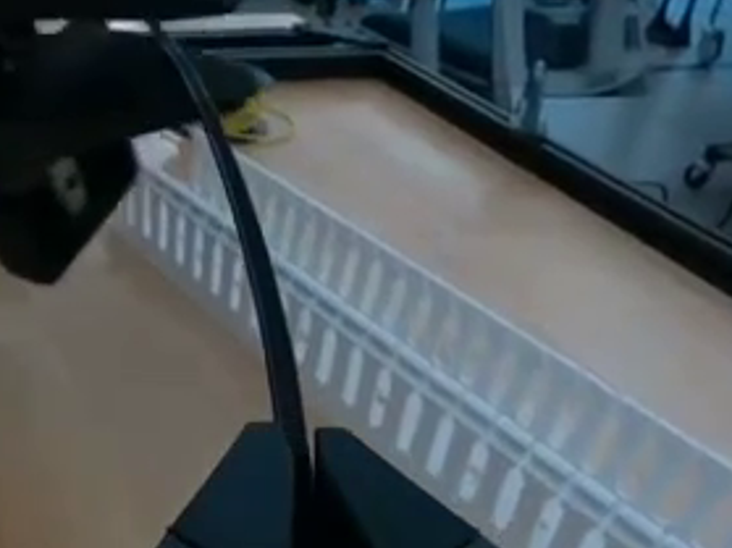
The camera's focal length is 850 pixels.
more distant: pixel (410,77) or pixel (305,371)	Pixel (410,77)
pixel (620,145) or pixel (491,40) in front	Pixel (491,40)
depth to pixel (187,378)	33.3 cm
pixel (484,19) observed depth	203.9 cm
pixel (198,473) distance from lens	29.2 cm
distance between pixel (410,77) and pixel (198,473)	47.2 cm
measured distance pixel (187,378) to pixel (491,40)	174.1 cm
